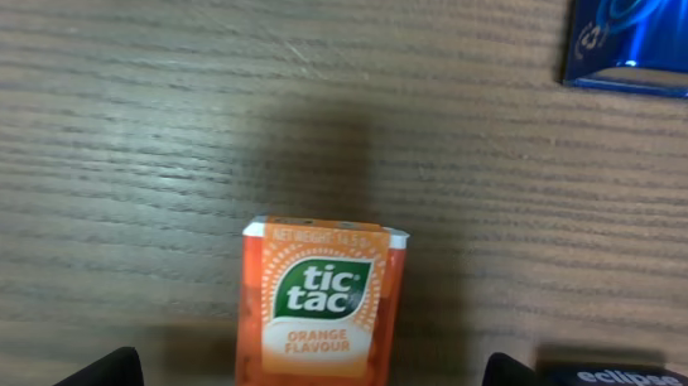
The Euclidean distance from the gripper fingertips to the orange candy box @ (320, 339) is 1.6 cm.
